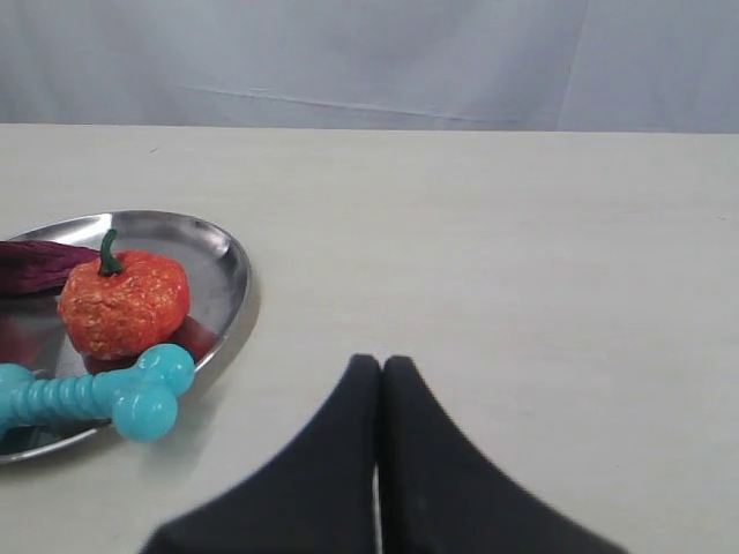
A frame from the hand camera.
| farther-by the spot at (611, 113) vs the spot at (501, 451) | 665 mm |
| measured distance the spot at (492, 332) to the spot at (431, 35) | 704 mm |
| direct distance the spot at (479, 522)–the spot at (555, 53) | 987 mm |
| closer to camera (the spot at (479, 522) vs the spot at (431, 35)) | the spot at (479, 522) |
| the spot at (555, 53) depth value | 934 mm |
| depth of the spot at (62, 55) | 985 mm |
